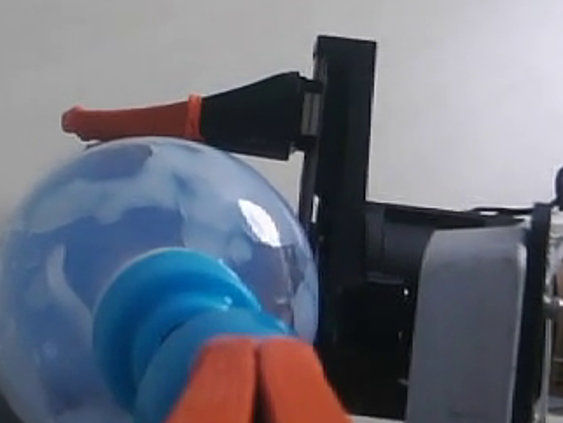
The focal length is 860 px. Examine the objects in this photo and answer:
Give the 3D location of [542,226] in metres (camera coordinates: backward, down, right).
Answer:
(-0.207, 0.003, 0.062)

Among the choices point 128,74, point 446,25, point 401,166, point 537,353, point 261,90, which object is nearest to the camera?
point 537,353

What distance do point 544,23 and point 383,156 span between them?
167 millimetres

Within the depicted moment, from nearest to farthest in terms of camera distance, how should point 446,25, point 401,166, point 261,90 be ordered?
1. point 261,90
2. point 401,166
3. point 446,25

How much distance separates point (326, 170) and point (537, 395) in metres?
0.080

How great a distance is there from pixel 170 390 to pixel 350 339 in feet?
0.404

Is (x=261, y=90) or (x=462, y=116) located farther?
(x=462, y=116)

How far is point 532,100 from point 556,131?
24 millimetres

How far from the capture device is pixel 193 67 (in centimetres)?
44.2

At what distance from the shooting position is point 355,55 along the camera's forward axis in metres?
0.241

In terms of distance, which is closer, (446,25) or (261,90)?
(261,90)

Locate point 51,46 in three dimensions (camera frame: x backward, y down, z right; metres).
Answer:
(-0.416, -0.081, -0.113)

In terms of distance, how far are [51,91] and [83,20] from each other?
4.5cm

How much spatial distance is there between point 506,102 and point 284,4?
146 millimetres

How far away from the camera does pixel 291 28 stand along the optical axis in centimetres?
47.6

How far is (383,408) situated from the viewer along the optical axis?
0.806 feet

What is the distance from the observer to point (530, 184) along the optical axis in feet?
1.639

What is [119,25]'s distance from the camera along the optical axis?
1.425 ft

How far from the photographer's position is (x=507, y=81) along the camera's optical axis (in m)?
0.522

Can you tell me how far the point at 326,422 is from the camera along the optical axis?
3.71 inches

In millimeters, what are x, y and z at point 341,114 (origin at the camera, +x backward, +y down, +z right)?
(-240, -27, 17)

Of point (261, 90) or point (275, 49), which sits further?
point (275, 49)

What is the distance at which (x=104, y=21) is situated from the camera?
0.432m
